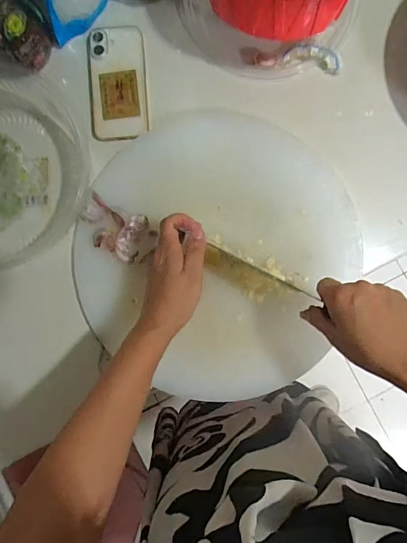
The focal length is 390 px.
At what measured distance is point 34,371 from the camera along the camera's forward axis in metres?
0.557

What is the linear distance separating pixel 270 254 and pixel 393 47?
12.79 inches

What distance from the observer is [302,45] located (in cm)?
50.3

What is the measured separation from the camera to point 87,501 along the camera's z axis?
0.311 meters

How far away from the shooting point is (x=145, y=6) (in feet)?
1.700

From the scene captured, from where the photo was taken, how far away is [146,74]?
52.0 centimetres

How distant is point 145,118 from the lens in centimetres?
52.0

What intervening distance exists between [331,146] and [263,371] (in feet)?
0.985

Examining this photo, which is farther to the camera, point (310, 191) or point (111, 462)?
point (310, 191)

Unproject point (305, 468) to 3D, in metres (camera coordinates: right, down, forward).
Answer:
(0.103, 0.199, 0.401)

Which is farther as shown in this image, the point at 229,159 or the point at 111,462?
the point at 229,159

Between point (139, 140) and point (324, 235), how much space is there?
272 mm

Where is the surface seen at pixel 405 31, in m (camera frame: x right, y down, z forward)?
(0.269, -0.321, 0.520)

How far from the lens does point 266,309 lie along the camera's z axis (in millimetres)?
499

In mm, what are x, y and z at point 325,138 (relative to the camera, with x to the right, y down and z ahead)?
(156, -170, 500)

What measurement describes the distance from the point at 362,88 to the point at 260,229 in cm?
22.9

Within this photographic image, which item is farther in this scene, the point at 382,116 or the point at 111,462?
the point at 382,116

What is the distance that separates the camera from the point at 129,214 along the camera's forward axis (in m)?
0.500

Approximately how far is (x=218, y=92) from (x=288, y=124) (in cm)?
10.4

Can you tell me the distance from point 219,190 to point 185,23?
232 mm

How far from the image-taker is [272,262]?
0.495m
